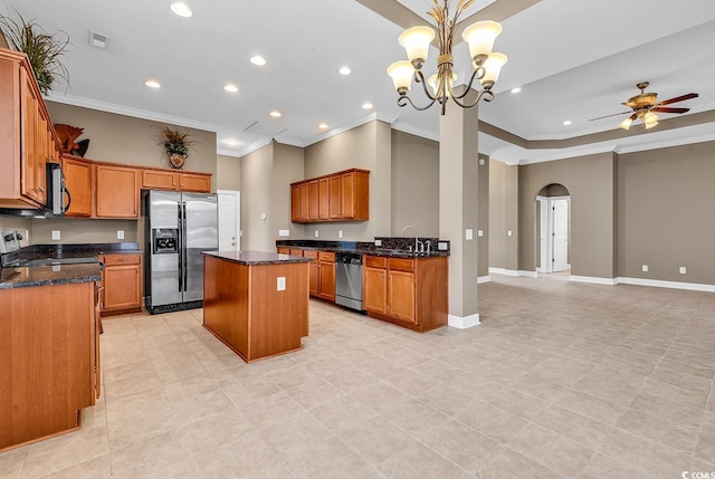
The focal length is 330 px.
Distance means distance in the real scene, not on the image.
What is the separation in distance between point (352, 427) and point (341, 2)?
322 centimetres

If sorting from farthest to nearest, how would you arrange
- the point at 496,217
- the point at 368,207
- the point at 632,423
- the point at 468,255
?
the point at 496,217 → the point at 368,207 → the point at 468,255 → the point at 632,423

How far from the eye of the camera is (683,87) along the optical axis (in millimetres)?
4852

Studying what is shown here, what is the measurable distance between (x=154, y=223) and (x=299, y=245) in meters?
2.79

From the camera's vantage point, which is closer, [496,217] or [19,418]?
[19,418]

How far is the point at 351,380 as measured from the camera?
2627 mm

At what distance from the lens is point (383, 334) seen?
12.6 ft

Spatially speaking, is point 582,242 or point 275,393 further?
point 582,242

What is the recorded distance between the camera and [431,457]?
1730 millimetres

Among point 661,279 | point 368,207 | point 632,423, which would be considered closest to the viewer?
point 632,423

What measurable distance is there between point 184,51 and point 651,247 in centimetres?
911

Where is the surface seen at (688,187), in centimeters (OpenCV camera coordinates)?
(660, -105, 658)

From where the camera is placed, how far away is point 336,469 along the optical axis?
164 centimetres

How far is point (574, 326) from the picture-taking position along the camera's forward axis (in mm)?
4070

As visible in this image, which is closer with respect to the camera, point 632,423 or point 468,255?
point 632,423

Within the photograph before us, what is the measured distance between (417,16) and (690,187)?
7058 mm

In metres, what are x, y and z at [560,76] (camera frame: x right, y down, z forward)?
(2.76, -2.22, 4.49)

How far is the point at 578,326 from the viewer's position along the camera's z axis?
4070 millimetres

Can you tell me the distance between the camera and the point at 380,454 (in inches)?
68.7

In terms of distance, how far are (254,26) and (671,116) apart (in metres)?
7.23

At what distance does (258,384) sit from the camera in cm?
256

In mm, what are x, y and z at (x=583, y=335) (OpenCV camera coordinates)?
(2558, 1086, 3730)

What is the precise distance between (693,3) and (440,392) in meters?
3.69
